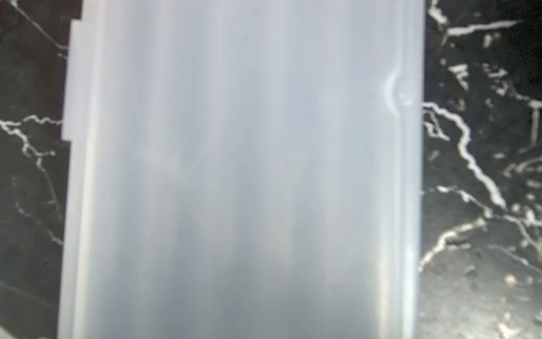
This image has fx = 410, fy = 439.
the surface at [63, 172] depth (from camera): 10 cm
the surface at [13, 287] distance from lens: 10 cm
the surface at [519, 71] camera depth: 11 cm
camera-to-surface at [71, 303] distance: 8 cm
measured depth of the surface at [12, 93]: 10 cm
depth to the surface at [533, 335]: 11 cm
